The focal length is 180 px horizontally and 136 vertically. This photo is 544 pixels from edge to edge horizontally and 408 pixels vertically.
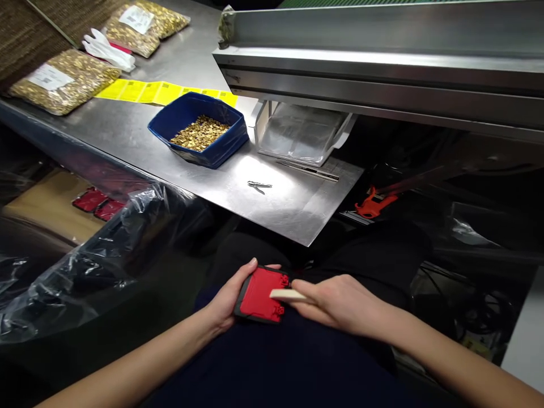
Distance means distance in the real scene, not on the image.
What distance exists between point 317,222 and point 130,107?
62.7 centimetres

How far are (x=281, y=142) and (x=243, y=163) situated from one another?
0.116 m

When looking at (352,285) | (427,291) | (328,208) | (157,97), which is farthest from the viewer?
(427,291)

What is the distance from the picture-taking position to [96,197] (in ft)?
1.834

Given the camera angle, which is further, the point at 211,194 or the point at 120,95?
the point at 120,95

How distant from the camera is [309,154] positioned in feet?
1.387

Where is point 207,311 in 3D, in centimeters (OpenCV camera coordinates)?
(-9.8, 21.5, 27.5)

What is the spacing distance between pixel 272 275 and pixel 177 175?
1.162 feet

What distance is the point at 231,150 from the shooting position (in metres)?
0.422

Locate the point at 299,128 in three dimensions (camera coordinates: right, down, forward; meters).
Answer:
(0.068, -0.249, 0.445)

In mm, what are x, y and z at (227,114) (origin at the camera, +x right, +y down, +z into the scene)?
(-102, -272, 411)

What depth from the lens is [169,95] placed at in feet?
1.579

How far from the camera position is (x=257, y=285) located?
0.304 m

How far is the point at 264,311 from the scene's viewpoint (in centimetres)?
27.5

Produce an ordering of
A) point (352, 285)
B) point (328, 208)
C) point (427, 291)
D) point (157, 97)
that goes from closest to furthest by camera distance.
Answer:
point (352, 285) → point (328, 208) → point (157, 97) → point (427, 291)

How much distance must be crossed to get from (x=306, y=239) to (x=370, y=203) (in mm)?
234

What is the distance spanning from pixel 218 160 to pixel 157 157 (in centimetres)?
15.5

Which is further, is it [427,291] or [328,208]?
[427,291]

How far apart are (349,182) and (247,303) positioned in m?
0.383

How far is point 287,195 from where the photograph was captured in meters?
0.416

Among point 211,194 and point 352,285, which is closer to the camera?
point 352,285

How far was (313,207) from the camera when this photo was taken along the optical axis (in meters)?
0.410

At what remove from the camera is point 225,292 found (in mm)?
288
